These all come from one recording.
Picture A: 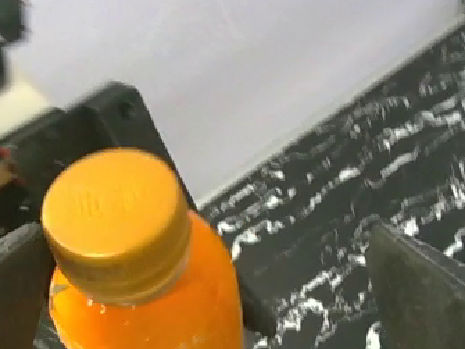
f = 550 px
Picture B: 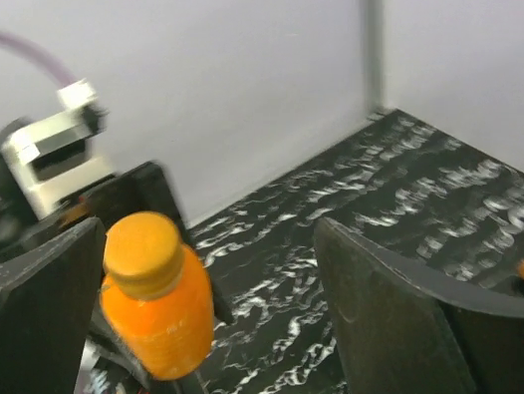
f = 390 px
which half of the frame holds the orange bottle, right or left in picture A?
left
